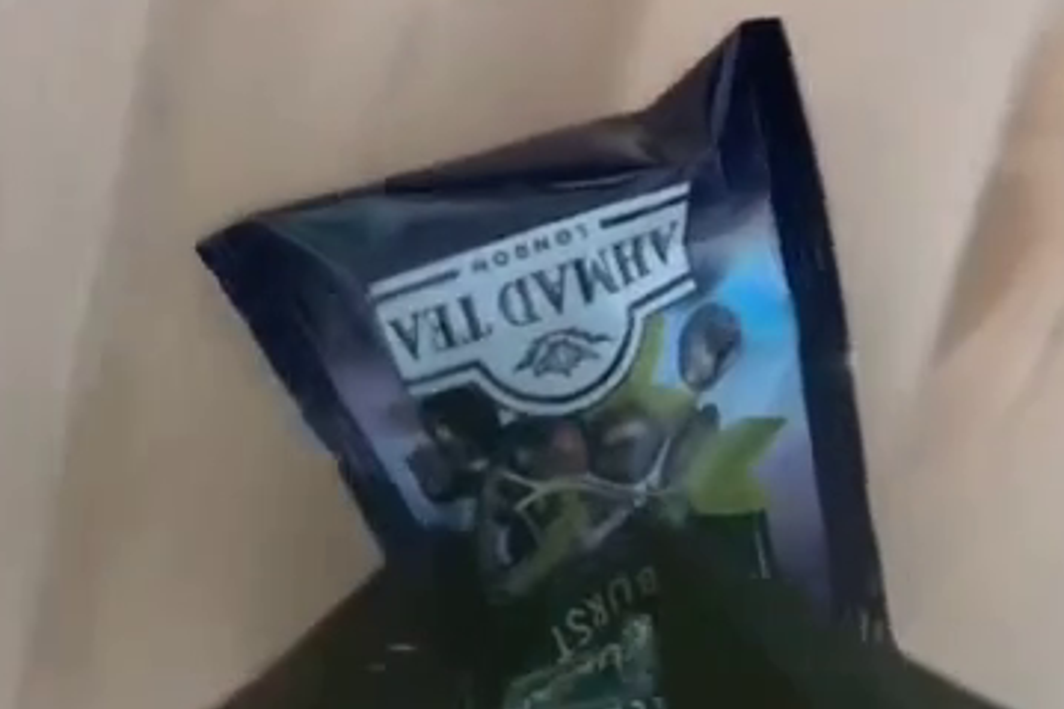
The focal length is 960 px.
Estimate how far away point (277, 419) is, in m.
0.10
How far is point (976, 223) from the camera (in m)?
0.10
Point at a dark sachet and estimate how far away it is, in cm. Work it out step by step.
Position in the image: (543, 312)
Edges: (361, 509), (844, 319)
Apparent size = sqrt((844 - 361)^2 + (509 - 319)^2) = 519 px
Real size ≈ 4.8 cm
Depth = focal length * real size / apparent size = 960 * 4.8 / 519 = 8.9 cm
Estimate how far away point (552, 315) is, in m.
0.08
